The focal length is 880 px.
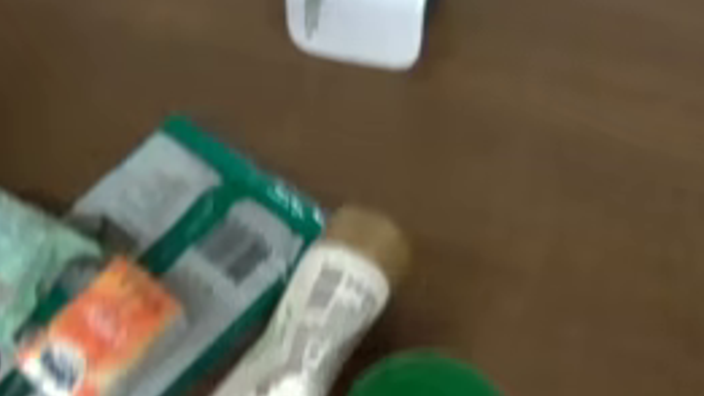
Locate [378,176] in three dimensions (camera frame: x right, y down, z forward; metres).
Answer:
(0.015, -0.012, 0.526)

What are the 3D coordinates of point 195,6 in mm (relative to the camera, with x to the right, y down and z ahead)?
(-113, -137, 630)

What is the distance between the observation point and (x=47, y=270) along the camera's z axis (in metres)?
0.446

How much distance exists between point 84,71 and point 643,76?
0.367 metres

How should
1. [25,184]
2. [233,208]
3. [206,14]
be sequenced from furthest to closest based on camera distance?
[206,14], [25,184], [233,208]

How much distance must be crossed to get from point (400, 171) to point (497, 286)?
0.096m

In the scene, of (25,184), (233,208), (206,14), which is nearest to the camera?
(233,208)

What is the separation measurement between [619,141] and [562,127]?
0.034 meters

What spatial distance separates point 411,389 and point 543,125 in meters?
0.248

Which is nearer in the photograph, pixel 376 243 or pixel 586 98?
pixel 376 243

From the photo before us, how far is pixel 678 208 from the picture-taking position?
19.66 inches

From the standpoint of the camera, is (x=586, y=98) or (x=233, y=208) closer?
(x=233, y=208)

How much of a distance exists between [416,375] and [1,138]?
0.349m

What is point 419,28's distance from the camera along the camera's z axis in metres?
0.548

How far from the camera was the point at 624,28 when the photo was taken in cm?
59.1

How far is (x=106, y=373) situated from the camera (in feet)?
1.343

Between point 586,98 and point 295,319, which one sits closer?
point 295,319

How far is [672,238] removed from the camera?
0.488 m

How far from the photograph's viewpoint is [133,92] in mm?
579

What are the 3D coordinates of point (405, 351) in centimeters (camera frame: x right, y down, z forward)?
(2.7, 8.0, 45.1)

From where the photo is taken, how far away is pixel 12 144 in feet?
1.826

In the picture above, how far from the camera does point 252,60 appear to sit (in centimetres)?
59.3

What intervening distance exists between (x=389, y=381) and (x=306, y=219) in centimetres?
15.9
